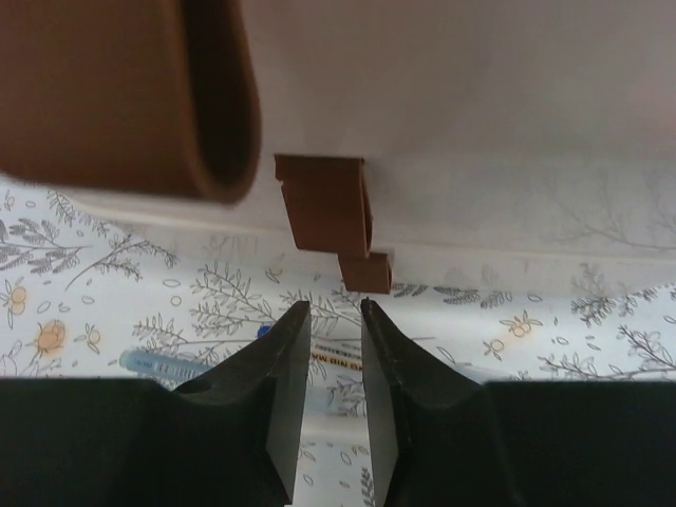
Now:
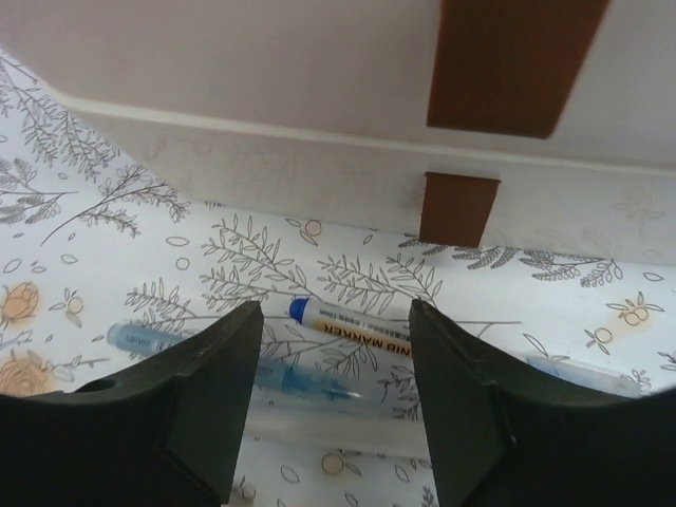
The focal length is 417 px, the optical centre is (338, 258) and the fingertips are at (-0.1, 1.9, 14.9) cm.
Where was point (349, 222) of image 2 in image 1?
[301, 264]
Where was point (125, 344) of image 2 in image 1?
[133, 366]
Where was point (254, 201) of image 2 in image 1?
[228, 256]
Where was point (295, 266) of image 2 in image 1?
[262, 300]
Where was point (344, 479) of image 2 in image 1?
[303, 464]
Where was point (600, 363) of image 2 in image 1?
[494, 368]
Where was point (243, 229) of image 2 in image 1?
[221, 272]
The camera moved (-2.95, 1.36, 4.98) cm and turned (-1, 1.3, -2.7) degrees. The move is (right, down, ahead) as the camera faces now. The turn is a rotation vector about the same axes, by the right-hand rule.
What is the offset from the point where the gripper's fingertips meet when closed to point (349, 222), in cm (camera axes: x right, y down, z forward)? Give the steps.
Match in image 1: (301, 264)
Lens distortion: small
With the camera's turn undone = (301, 264) rotated by (1, -1.3, 2.7) degrees = (291, 255)
Parallax in x = 291 - 349 = -58 px
Pixels from centre = 291 - 338 = -47 px
Depth = (focal length · move right - pixels from centre · move ahead) / parallax = (417 · (-2.95) - (-47) · 4.98) / (-58) = (-1230.15 - (-234.06)) / (-58) = -996.09 / (-58) = 17.2 cm
Right of the camera = (x - centre x) · depth / focal length = (349 - 338) · 17.2 / 417 = 0.5 cm
Down from the camera = (y - centre y) · depth / focal length = (222 - 258) · 17.2 / 417 = -1.5 cm
Offset = (right, down, depth) - fingertips = (0.5, -1.5, 17.2) - (-0.1, 1.9, 14.9) = (0.6, -3.4, 2.3) cm
Between the fingers? no
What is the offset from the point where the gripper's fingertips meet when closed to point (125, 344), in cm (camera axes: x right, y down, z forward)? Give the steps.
Match in image 1: (133, 366)
Lens distortion: small
With the camera's turn undone = (133, 366) rotated by (1, -1.3, 2.7) degrees = (117, 349)
Parallax in x = 117 - 125 = -8 px, too small to triangulate
Depth ≈ 17.6 cm
Right of the camera = (x - centre x) · depth / focal length = (125 - 338) · 17.6 / 417 = -9.0 cm
Down from the camera = (y - centre y) · depth / focal length = (344 - 258) · 17.6 / 417 = 3.6 cm
Offset = (right, down, depth) - fingertips = (-9.0, 3.6, 17.6) - (-0.1, 1.9, 14.9) = (-8.9, 1.7, 2.7) cm
Between the fingers? no
